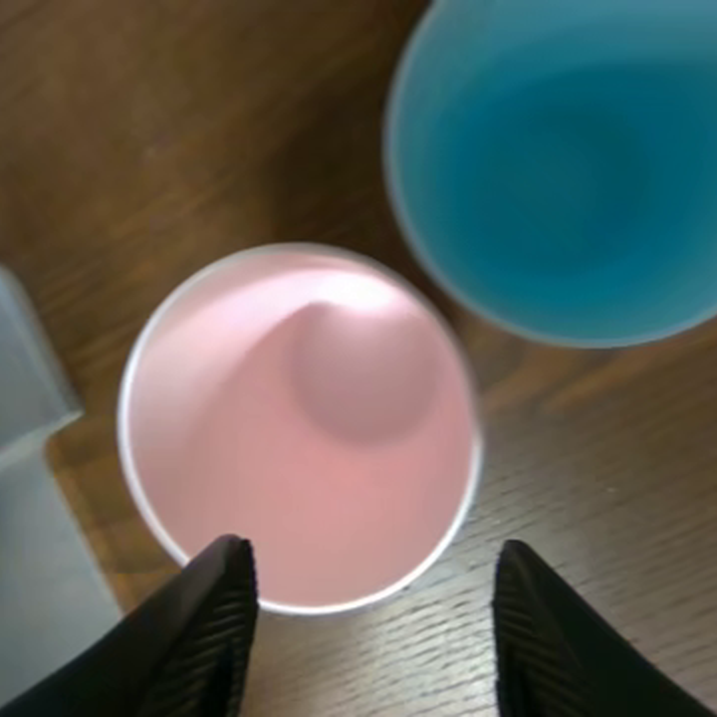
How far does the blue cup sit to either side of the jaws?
Right by 0.070 meters

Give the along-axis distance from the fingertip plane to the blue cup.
0.124 meters

